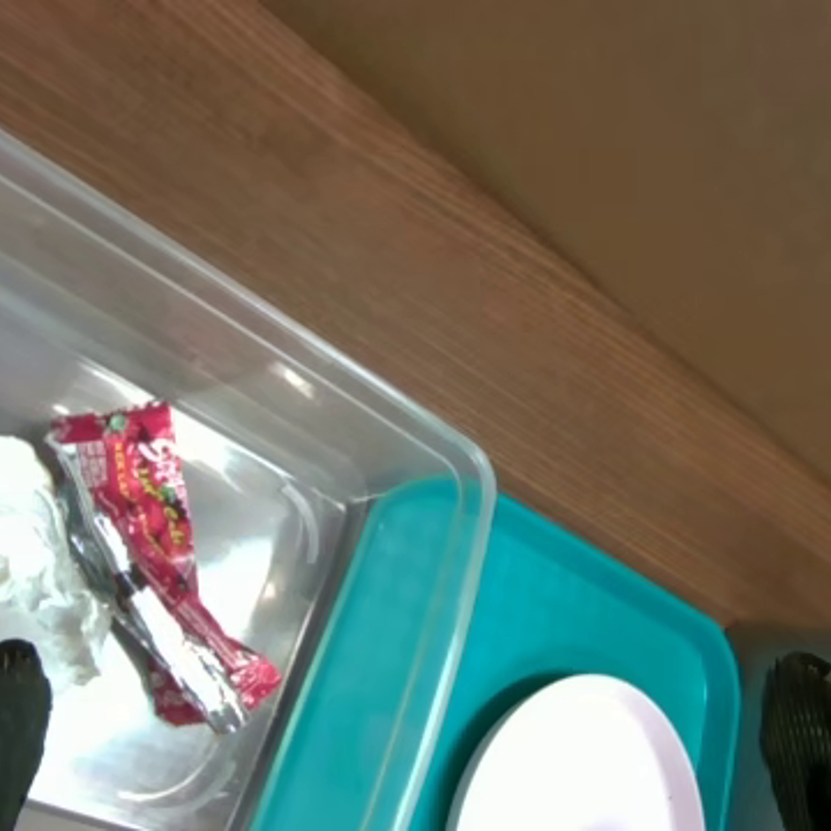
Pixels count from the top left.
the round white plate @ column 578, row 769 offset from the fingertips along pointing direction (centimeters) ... 21.6
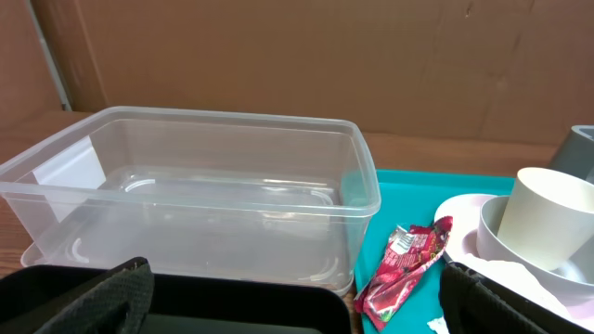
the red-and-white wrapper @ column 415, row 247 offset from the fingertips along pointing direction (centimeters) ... 15.6
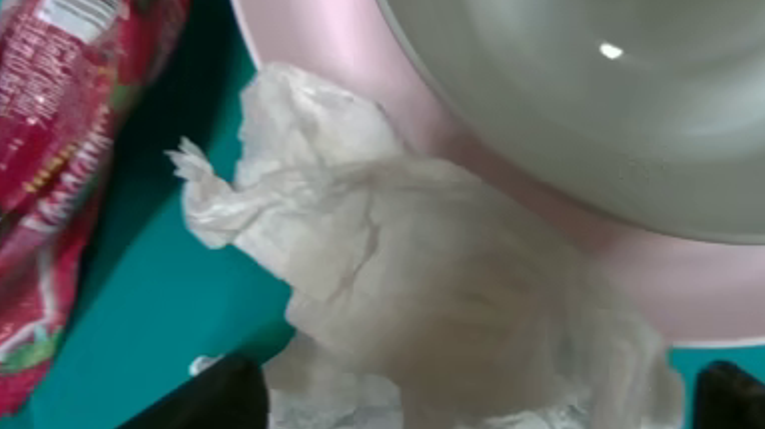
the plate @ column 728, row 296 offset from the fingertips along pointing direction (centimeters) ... 3.2
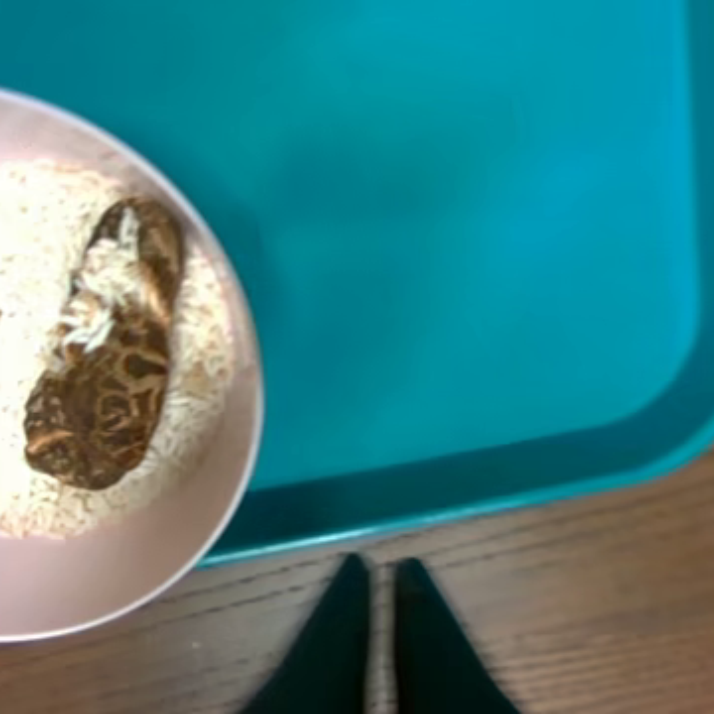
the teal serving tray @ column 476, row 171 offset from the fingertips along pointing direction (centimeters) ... 11.1
